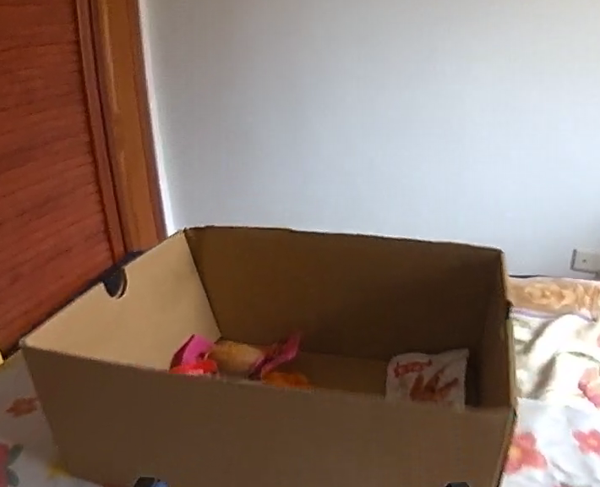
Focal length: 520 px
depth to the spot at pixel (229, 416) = 26.3 cm
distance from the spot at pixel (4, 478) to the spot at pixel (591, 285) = 122.6 cm
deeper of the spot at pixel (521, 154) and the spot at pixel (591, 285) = the spot at pixel (521, 154)
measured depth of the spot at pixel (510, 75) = 172.3 cm
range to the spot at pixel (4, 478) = 34.2 cm
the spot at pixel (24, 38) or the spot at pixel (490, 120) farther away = the spot at pixel (490, 120)
